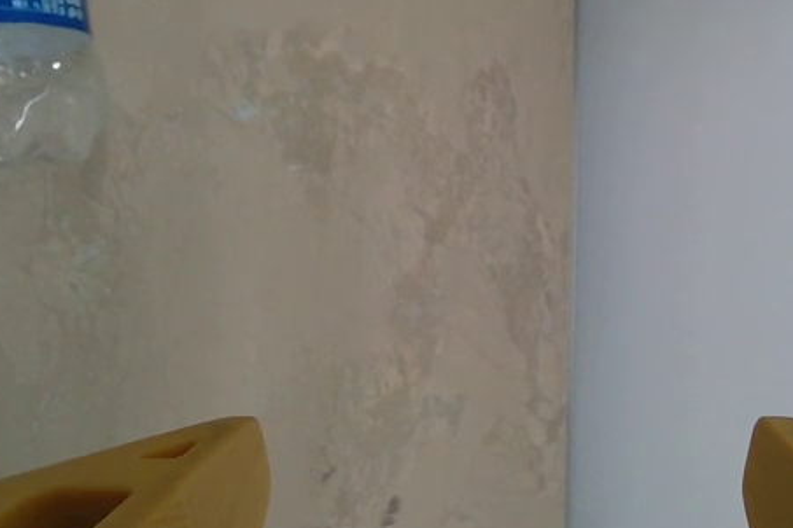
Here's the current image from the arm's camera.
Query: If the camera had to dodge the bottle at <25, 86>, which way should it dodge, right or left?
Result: Right.
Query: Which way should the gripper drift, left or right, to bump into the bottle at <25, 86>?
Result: Left.
